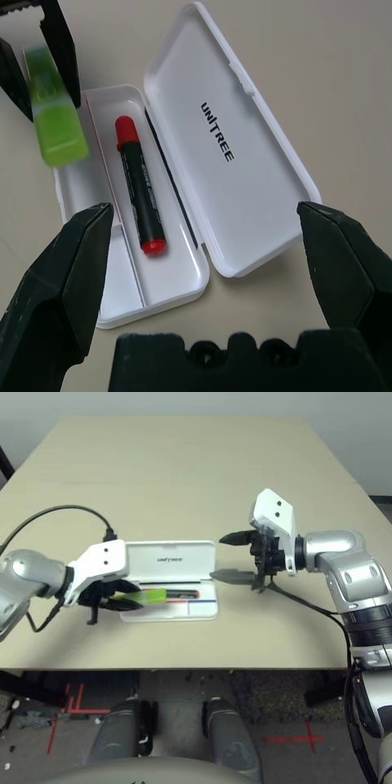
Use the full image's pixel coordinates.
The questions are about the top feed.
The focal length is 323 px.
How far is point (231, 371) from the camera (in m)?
0.055
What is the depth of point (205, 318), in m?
0.205
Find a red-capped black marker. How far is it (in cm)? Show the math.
Position in the image: (138, 187)
Opposite edges: (128, 189), (150, 183)
Size in the image = √((150 - 128)² + (189 - 183)²) = 23 px
Physical size ≈ 1.6 cm
Distance = focal length × physical size / size in the image = 323 × 1.6 / 23 = 22.5 cm
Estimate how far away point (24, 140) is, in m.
0.257
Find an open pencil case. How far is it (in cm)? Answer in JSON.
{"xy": [128, 212], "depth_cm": 23.2}
